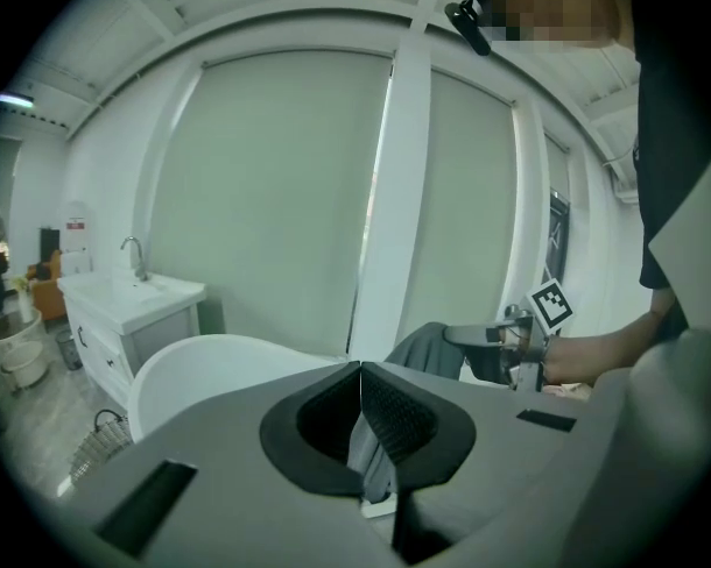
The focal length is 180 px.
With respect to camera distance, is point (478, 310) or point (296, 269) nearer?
point (296, 269)

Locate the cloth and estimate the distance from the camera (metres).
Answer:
[430,348], 0.260 metres

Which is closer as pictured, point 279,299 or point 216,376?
point 216,376

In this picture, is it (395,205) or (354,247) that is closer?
(395,205)

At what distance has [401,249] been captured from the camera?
2.642ft

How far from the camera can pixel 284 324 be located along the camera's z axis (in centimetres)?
102.5

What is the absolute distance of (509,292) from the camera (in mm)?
1064

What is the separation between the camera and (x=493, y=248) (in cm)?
102.8

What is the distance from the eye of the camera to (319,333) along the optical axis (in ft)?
3.439

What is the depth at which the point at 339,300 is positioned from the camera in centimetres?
101.8

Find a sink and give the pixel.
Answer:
(129, 296)

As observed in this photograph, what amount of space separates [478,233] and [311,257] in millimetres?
1077

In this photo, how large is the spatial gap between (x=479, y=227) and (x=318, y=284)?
110.1cm

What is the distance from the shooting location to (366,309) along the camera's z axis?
84.2cm

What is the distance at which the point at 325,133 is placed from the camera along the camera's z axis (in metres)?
0.833

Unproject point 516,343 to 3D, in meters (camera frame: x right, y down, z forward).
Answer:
(0.225, 0.086, 0.187)

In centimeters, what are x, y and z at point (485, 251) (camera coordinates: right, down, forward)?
(88.6, -21.6, 102.6)

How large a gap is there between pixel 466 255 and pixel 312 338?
1.112 meters

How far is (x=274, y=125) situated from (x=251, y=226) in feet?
2.169
